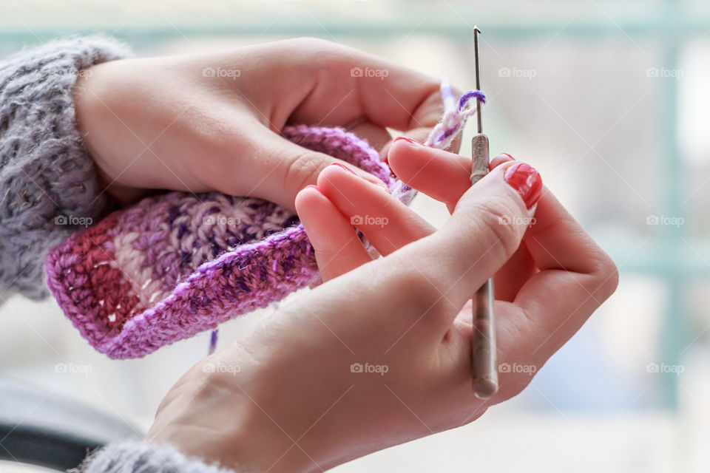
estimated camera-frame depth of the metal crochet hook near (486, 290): 0.31 metres
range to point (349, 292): 0.29 metres
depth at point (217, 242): 0.37 metres
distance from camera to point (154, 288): 0.38 metres
